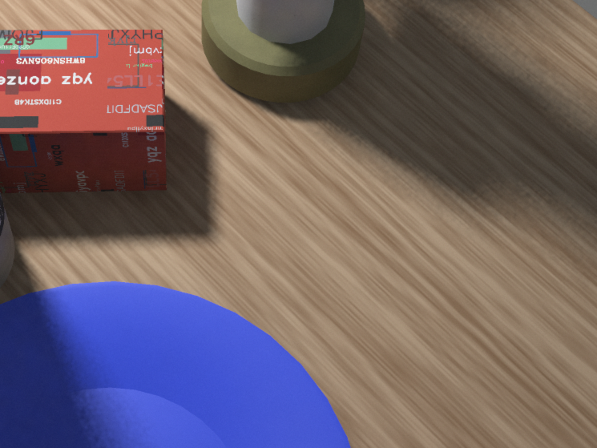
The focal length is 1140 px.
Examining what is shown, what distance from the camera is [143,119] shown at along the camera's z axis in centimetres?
60.7

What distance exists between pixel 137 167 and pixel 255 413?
0.504 feet

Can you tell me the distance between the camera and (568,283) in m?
0.653

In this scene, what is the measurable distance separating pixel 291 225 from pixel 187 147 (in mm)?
80

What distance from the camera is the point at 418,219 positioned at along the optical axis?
665 millimetres

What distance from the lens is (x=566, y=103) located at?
714mm

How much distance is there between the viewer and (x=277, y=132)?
2.250 ft

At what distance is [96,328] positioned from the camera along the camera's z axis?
0.602 m

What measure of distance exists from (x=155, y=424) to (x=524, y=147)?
0.281 m

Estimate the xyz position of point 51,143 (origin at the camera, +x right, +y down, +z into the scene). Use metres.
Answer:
(-0.132, -0.043, 0.607)

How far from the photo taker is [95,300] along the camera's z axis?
1.988 feet

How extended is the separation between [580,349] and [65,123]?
1.011ft

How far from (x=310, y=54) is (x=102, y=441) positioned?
10.00 inches

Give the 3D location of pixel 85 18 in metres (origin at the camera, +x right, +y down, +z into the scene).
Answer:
(-0.134, -0.130, 0.715)

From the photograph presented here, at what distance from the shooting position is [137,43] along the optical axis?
2.069ft

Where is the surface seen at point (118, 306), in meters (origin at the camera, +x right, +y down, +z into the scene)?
(-0.096, 0.044, 0.606)

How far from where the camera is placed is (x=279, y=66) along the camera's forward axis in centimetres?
66.6

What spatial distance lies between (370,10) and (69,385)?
1.027ft
